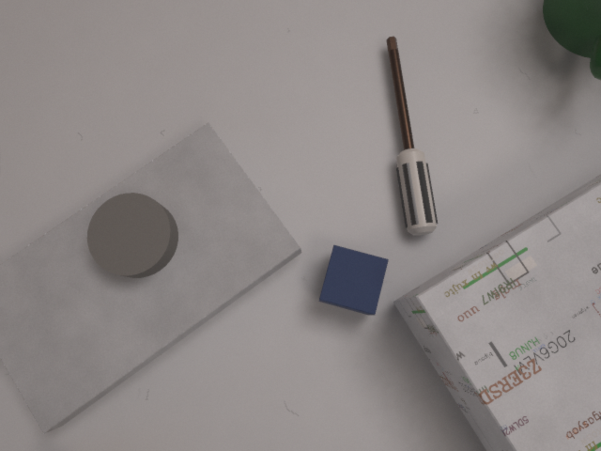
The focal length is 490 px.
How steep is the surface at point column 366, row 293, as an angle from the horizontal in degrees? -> 0
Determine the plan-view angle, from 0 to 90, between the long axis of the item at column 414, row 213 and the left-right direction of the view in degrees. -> 84
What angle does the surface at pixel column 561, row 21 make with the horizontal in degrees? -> 87
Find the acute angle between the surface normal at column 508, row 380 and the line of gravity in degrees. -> 0
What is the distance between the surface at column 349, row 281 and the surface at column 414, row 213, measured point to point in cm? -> 6.2
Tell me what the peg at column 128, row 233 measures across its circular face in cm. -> 5.0
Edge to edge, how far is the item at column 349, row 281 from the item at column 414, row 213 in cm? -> 2.6
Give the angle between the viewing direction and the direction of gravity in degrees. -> 11
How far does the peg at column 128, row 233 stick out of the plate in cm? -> 1.7
